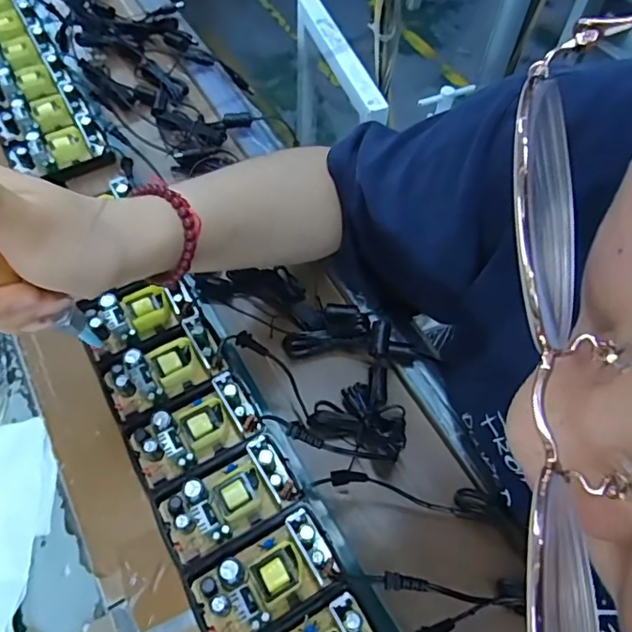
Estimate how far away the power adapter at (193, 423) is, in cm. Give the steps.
Edges: (137, 464), (251, 398)
Real span ≈ 8.3 cm
Span in the image = √((251 - 137)² + (464 - 398)²) = 132 px
Focal length ≈ 530 px
Depth = focal length × real span / span in the image = 530 × 8.3 / 132 = 33.3 cm
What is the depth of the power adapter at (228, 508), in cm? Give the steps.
Edges: (166, 537), (287, 461)
Real span ≈ 8.4 cm
Span in the image = √((287 - 166)² + (537 - 461)²) = 143 px
Depth = focal length × real span / span in the image = 530 × 8.4 / 143 = 31.1 cm
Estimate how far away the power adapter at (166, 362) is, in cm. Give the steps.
Edges: (110, 397), (216, 341)
Real span ≈ 8.0 cm
Span in the image = √((216 - 110)² + (397 - 341)²) = 120 px
Depth = focal length × real span / span in the image = 530 × 8.0 / 120 = 35.3 cm
